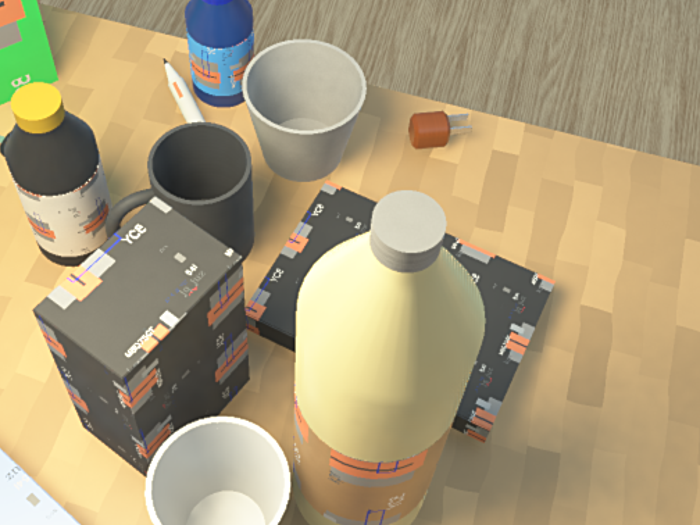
**Is the distance from the camera to the box at pixel (149, 332) greater than the distance to the bottle at pixel (379, 371)?**
Yes

**Quick one: depth of pixel (231, 352)? Don't use digits.**
Sixty-four centimetres

**How much further away from here is pixel (586, 129) than pixel (357, 343)? Don't use digits.**
One hundred thirty centimetres

